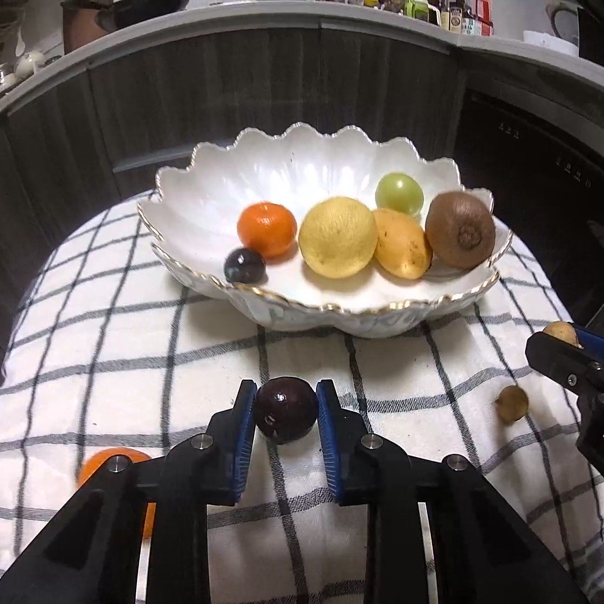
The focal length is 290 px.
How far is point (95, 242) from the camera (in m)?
0.27
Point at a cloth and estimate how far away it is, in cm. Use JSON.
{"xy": [117, 355], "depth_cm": 17.2}
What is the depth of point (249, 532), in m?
0.11
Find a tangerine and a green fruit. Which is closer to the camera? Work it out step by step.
Tangerine: at (267, 227), depth ≈ 19.9 cm
Green fruit: at (396, 192), depth ≈ 22.7 cm
Compare the depths: 19.9 < 22.7
Closer to the camera: tangerine
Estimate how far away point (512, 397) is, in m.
0.13
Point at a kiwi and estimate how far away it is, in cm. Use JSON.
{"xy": [461, 229], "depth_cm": 14.7}
